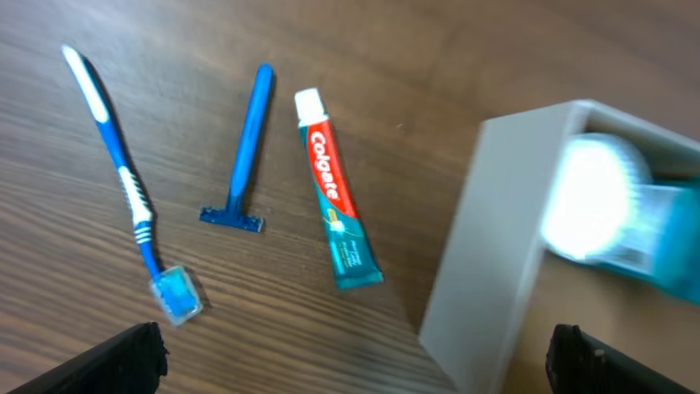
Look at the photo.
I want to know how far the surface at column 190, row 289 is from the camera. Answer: The surface at column 190, row 289 lies at roughly 27.4 centimeters from the camera.
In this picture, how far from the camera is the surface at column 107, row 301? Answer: Measured from the camera, the surface at column 107, row 301 is 27.4 centimeters away.
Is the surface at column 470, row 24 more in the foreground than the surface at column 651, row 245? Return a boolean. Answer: false
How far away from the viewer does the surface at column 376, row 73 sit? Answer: The surface at column 376, row 73 has a depth from the camera of 29.8 centimeters.
